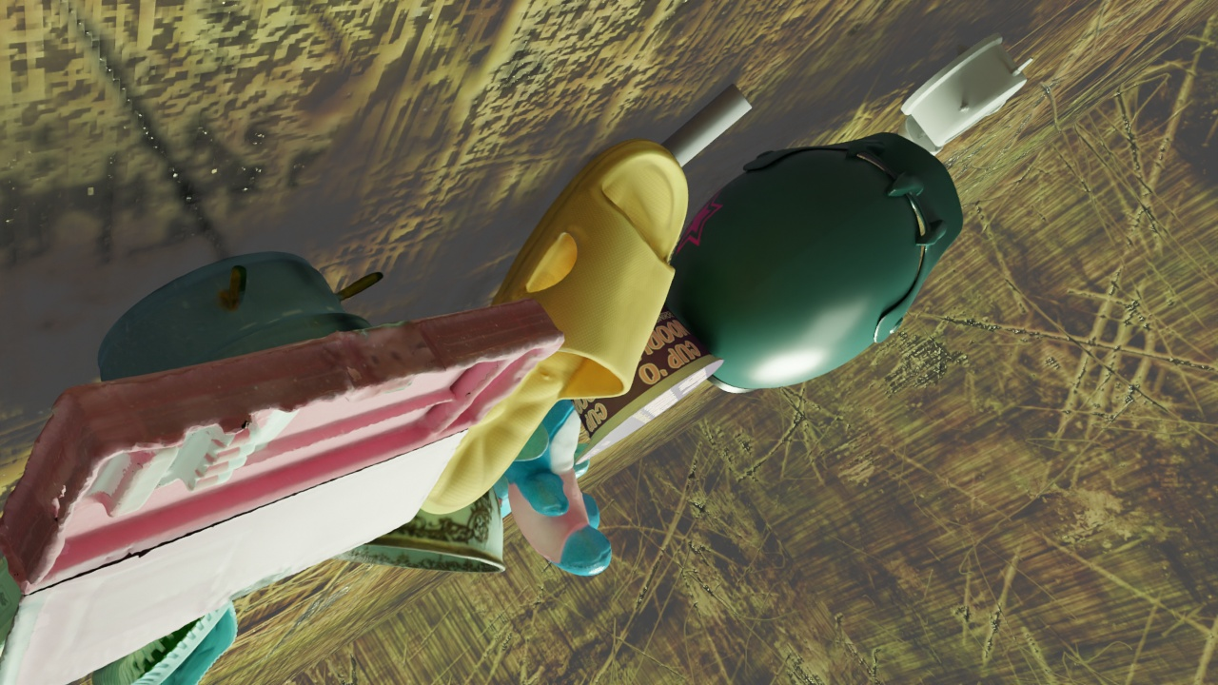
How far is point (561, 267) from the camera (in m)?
0.488
